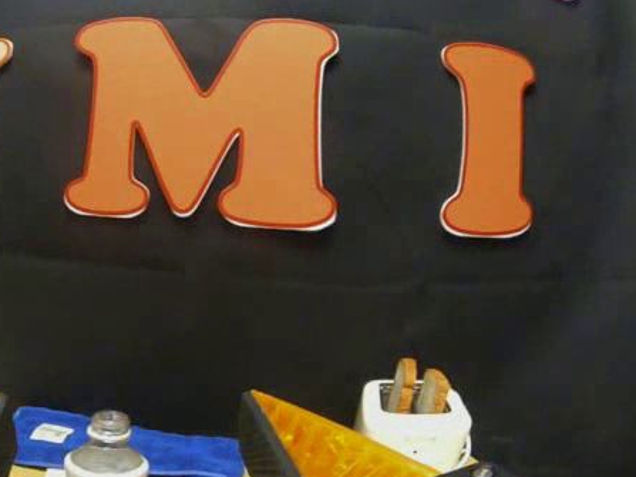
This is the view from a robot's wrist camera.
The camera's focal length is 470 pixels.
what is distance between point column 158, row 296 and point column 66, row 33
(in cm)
44.9 centimetres

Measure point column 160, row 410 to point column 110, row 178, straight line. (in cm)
36.1 centimetres

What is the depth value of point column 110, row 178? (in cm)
51.7 centimetres

